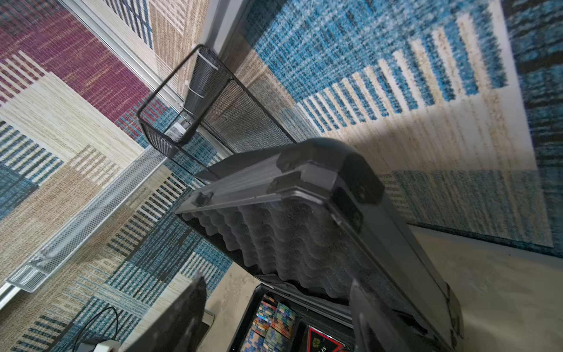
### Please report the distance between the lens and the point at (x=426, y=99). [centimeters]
18.5 centimeters

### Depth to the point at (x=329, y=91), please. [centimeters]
24.5 centimeters

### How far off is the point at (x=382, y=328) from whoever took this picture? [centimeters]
6.8 centimeters

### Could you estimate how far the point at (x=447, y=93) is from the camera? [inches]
6.7 inches

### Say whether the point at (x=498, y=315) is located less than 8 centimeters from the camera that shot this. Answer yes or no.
No

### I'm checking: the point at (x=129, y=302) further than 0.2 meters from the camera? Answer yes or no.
Yes

